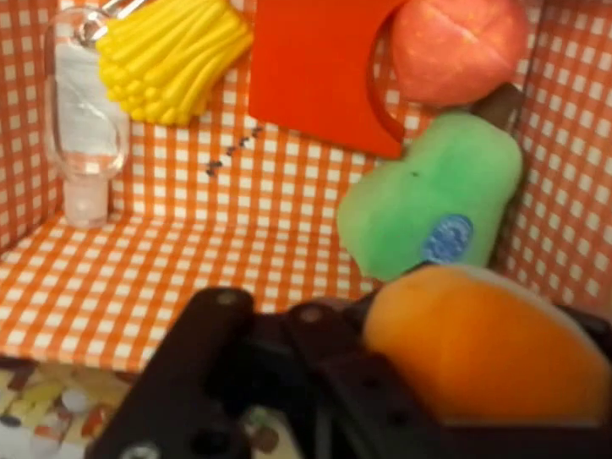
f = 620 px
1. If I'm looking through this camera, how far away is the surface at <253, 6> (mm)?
Somewhere near 267 millimetres.
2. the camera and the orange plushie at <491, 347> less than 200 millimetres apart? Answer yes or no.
Yes.
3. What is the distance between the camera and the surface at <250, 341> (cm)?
The surface at <250, 341> sits about 12.4 centimetres away.
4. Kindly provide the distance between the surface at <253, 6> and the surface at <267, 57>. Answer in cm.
4.1 centimetres or so.
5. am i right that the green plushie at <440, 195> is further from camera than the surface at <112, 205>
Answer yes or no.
No.
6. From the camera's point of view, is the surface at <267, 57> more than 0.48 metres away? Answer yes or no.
No.
